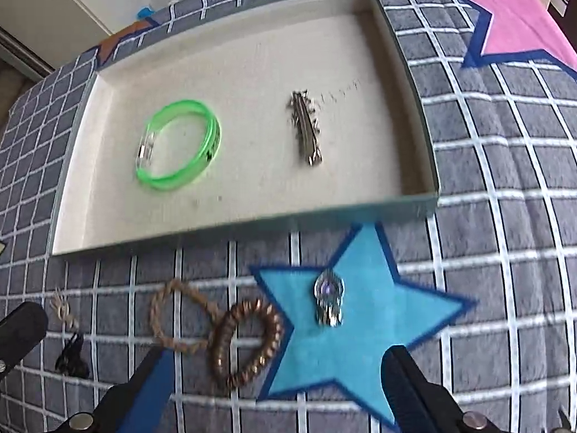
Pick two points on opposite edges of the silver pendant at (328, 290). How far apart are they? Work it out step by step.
Actual size ≈ 3.4 cm
Edge pixels: (328, 269), (328, 326)
Size in the image = 326 − 269 = 57 px
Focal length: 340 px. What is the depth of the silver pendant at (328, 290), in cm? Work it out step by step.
Depth = focal length × actual size / size in the image = 340 × 3.4 / 57 = 20.3 cm
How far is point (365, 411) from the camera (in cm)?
18.4
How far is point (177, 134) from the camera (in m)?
0.27
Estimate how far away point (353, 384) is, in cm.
19.0
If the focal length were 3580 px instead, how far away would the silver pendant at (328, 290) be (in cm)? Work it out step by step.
Depth = focal length × actual size / size in the image = 3580 × 3.4 / 57 = 213.5 cm
